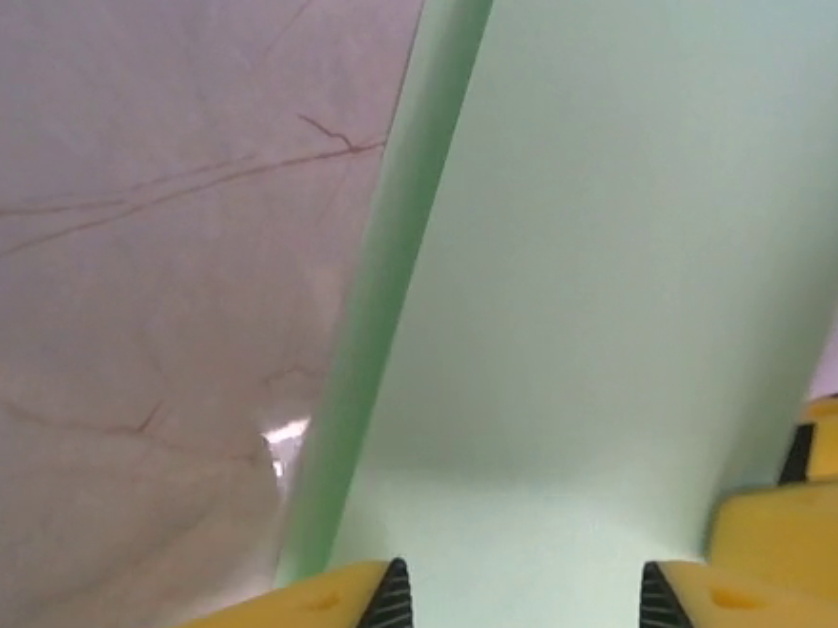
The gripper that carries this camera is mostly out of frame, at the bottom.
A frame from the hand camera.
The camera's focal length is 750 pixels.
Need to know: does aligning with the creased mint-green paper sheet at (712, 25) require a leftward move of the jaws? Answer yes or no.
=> no
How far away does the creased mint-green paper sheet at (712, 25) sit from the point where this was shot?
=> About 111 millimeters from the camera.
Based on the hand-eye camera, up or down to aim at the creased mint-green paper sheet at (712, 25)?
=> Go up.
